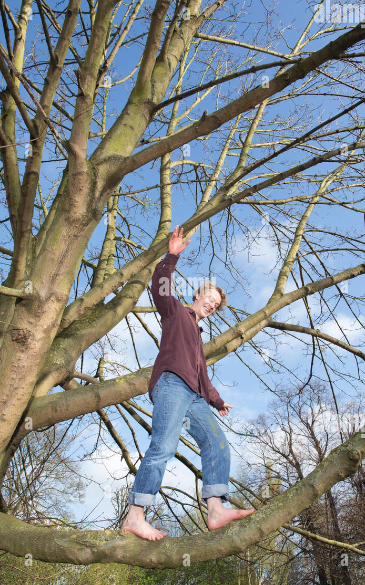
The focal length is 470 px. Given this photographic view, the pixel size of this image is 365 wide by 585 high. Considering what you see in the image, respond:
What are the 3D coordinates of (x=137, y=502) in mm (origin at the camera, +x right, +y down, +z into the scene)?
(-218, 1015, 2247)

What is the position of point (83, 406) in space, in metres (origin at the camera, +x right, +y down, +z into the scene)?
(-0.68, 0.79, 3.24)

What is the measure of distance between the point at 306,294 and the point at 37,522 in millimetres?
4832

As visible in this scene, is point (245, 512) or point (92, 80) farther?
point (92, 80)

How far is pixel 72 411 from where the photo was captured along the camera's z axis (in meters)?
3.22

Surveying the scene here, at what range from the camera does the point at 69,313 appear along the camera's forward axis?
12.2 ft

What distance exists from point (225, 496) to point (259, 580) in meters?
15.6

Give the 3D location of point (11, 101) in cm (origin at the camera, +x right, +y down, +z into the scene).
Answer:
(-155, -173, 438)

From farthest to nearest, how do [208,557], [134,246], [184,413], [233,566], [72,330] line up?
[233,566] > [134,246] > [72,330] > [184,413] > [208,557]

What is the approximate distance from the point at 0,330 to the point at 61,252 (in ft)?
4.43

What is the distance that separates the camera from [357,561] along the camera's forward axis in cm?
1291

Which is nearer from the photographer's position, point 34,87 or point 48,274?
point 48,274

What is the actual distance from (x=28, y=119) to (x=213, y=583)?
21.1 meters

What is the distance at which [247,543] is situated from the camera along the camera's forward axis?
2.02 metres

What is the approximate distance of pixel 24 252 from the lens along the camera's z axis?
3547 mm

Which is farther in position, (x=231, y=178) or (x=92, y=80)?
(x=231, y=178)

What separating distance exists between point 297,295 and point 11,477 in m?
3.19

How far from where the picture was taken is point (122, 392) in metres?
3.40

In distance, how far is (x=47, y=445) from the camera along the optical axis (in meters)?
5.95

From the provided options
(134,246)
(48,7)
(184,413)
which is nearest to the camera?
(184,413)

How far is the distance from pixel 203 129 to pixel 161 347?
1.31 meters

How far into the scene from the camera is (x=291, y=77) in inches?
102

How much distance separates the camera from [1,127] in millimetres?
3947
